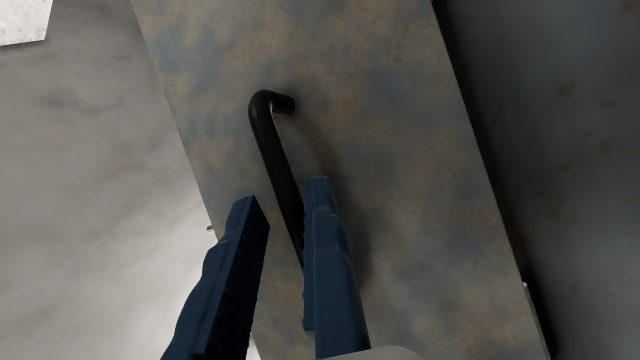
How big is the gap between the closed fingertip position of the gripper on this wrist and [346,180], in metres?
0.03

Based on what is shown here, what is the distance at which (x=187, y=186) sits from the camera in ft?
5.74

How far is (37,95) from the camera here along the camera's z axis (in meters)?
1.30

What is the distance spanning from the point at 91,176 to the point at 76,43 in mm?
766

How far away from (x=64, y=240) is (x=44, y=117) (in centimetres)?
61.2

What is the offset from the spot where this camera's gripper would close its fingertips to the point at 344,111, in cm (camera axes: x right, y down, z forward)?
(1.9, -4.8, 1.3)

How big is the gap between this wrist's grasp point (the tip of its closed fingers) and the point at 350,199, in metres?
0.03

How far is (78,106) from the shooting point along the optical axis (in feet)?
4.63

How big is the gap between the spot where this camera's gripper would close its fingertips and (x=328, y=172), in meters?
0.03

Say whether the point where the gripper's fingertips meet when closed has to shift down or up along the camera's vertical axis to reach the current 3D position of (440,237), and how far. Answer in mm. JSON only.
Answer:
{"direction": "down", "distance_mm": 22}

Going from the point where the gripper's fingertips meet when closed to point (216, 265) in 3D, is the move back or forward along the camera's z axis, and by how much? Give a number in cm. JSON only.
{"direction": "back", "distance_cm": 4.1}

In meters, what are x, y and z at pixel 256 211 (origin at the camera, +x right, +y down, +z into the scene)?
(-0.031, 0.015, 0.129)

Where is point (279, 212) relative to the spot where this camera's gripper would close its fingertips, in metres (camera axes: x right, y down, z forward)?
(-0.022, 0.013, 0.038)

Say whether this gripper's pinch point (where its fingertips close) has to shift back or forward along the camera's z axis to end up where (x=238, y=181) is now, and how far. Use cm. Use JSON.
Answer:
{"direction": "forward", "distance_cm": 4.6}

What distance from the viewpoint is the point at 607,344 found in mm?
139

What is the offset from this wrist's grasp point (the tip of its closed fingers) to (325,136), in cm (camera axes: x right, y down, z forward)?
(0.8, -3.4, 1.9)

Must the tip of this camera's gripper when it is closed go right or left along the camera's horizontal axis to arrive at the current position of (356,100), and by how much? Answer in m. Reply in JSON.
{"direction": "right", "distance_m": 0.025}

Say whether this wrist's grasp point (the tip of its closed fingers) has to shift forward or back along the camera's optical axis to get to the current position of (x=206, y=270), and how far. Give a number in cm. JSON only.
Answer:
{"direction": "back", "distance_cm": 4.1}

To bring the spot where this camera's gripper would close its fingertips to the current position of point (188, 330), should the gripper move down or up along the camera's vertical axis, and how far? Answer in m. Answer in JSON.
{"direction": "down", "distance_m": 0.034}

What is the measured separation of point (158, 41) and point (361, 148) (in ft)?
0.54
